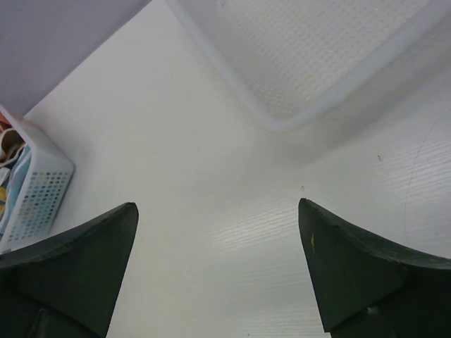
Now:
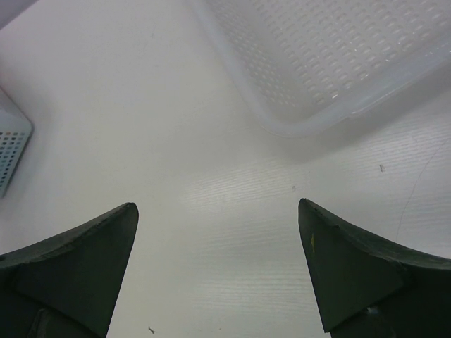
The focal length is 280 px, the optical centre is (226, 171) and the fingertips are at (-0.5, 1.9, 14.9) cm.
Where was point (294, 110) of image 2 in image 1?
[290, 114]
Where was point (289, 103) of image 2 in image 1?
[286, 110]
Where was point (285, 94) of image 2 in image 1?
[283, 104]
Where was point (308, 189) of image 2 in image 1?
[312, 192]
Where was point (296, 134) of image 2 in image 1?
[289, 127]
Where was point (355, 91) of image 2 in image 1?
[337, 85]
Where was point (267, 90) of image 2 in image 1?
[265, 100]
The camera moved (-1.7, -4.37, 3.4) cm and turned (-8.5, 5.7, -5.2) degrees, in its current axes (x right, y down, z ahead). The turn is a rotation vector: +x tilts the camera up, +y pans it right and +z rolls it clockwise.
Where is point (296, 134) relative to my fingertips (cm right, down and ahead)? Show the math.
Match in image 1: (289, 127)
Lens distortion: small
With the camera's turn undone = (289, 127) rotated by (8.5, -5.7, 5.2) degrees = (268, 89)
Parallax in y = 89 - 134 = -45 px
Pixels from centre = 89 - 171 = -82 px
Depth = (focal length × move down - pixels from centre × move ahead) / parallax = (280 × (-4.37) - (-82) × 3.4) / (-45) = (-1223.6 - (-278.8)) / (-45) = -944.8 / (-45) = 21.0 cm
Right of the camera = (x - centre x) × depth / focal length = (296 - 226) × 21.0 / 280 = 5.2 cm
Down from the camera = (y - centre y) × depth / focal length = (134 - 171) × 21.0 / 280 = -2.8 cm
Offset = (right, down, depth) - fingertips = (5.2, -2.8, 21.0) - (-0.5, 1.9, 14.9) = (5.7, -4.7, 6.1) cm
Between the fingers? no
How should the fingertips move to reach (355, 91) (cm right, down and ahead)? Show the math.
Match in image 1: (337, 85)
Lens distortion: small
With the camera's turn undone = (337, 85) rotated by (8.5, -5.7, 5.2) degrees = (320, 51)
Parallax in y = 51 - 91 = -40 px
Pixels from centre = 51 - 171 = -120 px
Depth = (focal length × move down - pixels from centre × move ahead) / parallax = (280 × (-4.37) - (-120) × 3.4) / (-40) = (-1223.6 - (-408)) / (-40) = -815.6 / (-40) = 20.4 cm
Right of the camera = (x - centre x) × depth / focal length = (355 - 226) × 20.4 / 280 = 9.4 cm
Down from the camera = (y - centre y) × depth / focal length = (91 - 171) × 20.4 / 280 = -5.8 cm
Offset = (right, down, depth) - fingertips = (9.4, -5.8, 20.4) - (-0.5, 1.9, 14.9) = (9.9, -7.7, 5.5) cm
Between the fingers? no
